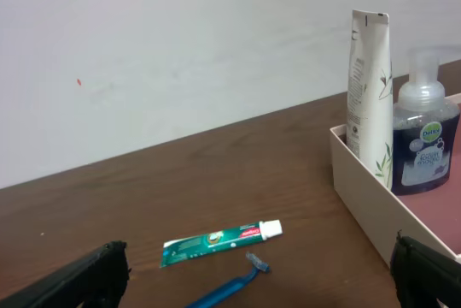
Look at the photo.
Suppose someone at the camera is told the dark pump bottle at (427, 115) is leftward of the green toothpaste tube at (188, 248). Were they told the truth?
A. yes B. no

B

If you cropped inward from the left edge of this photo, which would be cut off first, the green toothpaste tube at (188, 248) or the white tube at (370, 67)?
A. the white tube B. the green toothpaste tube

B

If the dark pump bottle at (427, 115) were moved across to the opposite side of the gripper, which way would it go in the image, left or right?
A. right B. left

B

